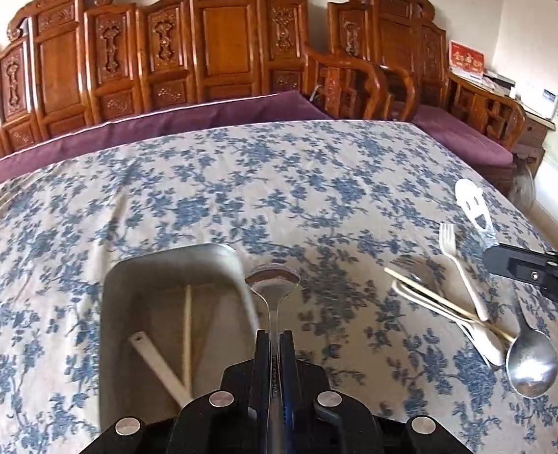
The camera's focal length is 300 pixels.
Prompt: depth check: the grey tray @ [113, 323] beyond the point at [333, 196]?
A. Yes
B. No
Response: B

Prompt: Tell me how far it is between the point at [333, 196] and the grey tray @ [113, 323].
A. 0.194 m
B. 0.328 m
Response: B

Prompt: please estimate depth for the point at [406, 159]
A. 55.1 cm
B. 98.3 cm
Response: A

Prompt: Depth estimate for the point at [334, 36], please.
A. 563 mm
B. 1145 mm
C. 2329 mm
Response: B

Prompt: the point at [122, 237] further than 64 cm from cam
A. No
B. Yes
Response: A

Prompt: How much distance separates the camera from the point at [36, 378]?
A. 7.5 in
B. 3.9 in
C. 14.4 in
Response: A

